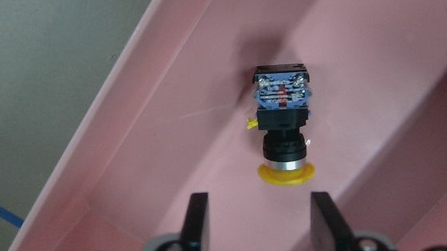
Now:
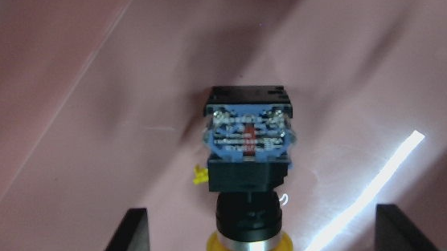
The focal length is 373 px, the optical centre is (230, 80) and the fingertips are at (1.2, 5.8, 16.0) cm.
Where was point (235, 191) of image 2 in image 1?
[275, 129]
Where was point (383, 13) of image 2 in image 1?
[367, 12]
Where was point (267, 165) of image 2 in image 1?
[294, 111]
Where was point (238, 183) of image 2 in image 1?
[276, 123]
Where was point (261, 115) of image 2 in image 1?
[289, 79]
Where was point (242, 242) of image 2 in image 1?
[281, 162]
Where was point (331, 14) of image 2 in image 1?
[333, 14]
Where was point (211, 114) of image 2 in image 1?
[257, 81]
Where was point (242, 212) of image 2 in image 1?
[280, 143]
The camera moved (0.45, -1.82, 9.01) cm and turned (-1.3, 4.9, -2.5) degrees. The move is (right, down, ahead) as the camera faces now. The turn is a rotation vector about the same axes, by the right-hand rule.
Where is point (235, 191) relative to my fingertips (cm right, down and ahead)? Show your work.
In image 1: (275, 129)
Lens distortion: small
Corrected for the turn = (275, 129) rotated by (1.3, -4.9, 2.5) degrees = (241, 121)
Shift in y = 121 - 191 = -70 px
Pixels from centre = 121 - 80 = 41 px
Depth = (focal length * move down - pixels from centre * move ahead) / shift = (373 * (-1.82) - 41 * 9.01) / (-70) = (-678.86 - 369.41) / (-70) = -1048.27 / (-70) = 15.0 cm
Right of the camera = (x - centre x) * depth / focal length = (235 - 230) * 15.0 / 373 = 0.2 cm
Down from the camera = (y - centre y) * depth / focal length = (191 - 80) * 15.0 / 373 = 4.5 cm
Offset = (right, down, depth) - fingertips = (0.2, 4.5, 15.0) - (1.2, 5.8, 16.0) = (-1.0, -1.3, -1.0) cm
Is that point where the fingertips would close? maybe
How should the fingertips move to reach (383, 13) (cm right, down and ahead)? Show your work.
In image 1: (367, 12)
Lens distortion: small
Corrected for the turn = (367, 12) rotated by (1.3, -4.9, 2.5) degrees = (335, 10)
Shift in x = 335 - 383 = -48 px
Pixels from centre = 335 - 230 = 105 px
Depth = (focal length * move right - pixels from centre * move ahead) / shift = (373 * 0.45 - 105 * 9.01) / (-48) = (167.85 - 946.05) / (-48) = -778.2 / (-48) = 16.2 cm
Right of the camera = (x - centre x) * depth / focal length = (383 - 230) * 16.2 / 373 = 6.6 cm
Down from the camera = (y - centre y) * depth / focal length = (13 - 80) * 16.2 / 373 = -2.9 cm
Offset = (right, down, depth) - fingertips = (6.6, -2.9, 16.2) - (1.2, 5.8, 16.0) = (5.4, -8.7, 0.2) cm
Is that point where the fingertips would close? no
